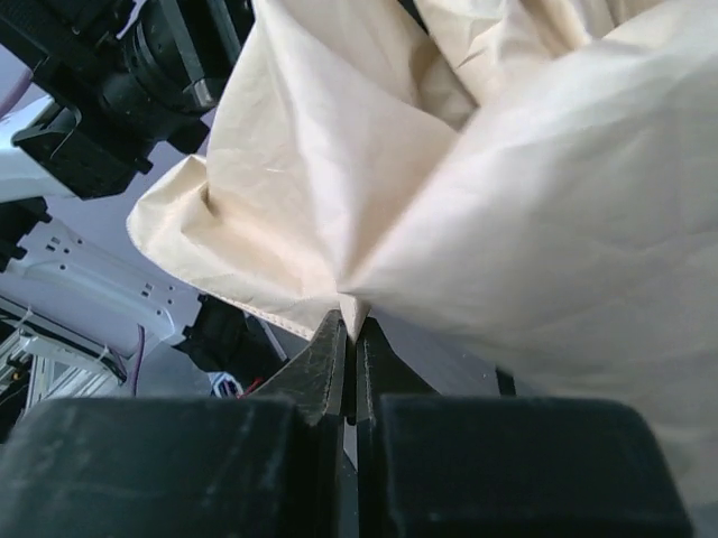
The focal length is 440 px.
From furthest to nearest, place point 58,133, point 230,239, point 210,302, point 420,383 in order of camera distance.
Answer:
point 210,302, point 58,133, point 230,239, point 420,383

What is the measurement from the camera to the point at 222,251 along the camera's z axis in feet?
0.595

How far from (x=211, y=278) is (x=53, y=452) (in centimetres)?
15.4

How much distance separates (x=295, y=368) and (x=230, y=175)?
12.1cm

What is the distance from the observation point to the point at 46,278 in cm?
46.5

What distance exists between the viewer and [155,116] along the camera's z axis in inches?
9.73

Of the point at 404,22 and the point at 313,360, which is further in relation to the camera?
the point at 404,22

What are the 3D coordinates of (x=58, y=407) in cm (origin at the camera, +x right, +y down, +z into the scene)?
(-2.3, 1.1, 3.3)

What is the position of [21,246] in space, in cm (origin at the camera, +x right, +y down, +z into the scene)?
(-34.6, -2.3, 44.3)

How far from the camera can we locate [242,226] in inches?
7.57

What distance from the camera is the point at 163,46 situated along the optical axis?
0.207 metres

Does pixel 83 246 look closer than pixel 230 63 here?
No

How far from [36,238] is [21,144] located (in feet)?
0.701

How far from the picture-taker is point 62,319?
78.1 centimetres

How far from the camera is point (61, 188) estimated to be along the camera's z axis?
0.311 m

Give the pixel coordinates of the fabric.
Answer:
[470,202]

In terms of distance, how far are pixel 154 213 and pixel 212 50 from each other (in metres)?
0.077

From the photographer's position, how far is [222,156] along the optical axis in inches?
7.39
